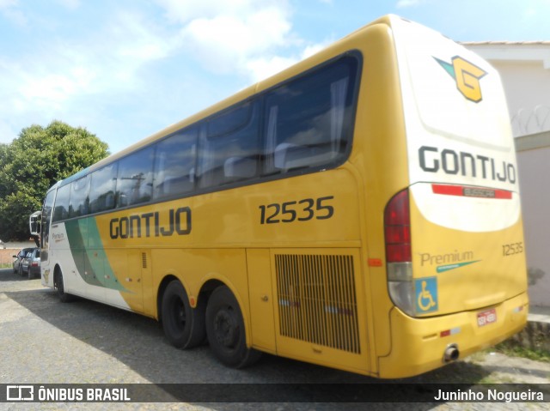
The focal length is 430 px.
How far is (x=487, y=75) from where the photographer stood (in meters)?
4.36

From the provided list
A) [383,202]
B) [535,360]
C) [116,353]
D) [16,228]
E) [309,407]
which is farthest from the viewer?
[16,228]

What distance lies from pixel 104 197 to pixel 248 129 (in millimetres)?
4758

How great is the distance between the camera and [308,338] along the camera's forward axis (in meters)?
3.92

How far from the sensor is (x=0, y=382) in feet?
16.6

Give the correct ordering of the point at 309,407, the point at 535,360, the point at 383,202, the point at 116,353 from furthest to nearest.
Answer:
the point at 116,353 → the point at 535,360 → the point at 309,407 → the point at 383,202

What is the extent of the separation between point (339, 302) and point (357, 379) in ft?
4.85

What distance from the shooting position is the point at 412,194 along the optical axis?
324cm

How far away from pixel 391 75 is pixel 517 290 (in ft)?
8.17

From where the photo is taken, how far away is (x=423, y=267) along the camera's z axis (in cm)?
324

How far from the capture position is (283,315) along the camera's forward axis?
4.18 m

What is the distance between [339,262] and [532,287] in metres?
4.39

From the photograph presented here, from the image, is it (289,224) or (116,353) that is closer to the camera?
(289,224)

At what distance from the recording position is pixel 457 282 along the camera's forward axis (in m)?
3.46

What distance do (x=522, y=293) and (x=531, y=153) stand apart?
3133 millimetres

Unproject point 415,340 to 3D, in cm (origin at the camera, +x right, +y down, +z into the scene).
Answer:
(103, 99, 314)

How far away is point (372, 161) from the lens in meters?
3.36

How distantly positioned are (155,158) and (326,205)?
386 centimetres

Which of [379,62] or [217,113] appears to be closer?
[379,62]

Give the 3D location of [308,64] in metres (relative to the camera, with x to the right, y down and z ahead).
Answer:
(0.32, -1.37, 4.14)

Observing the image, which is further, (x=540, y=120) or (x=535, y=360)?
(x=540, y=120)

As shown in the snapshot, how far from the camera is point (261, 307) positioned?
4.45 meters

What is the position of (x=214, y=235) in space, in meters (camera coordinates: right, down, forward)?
(-0.74, 0.37, 5.19)
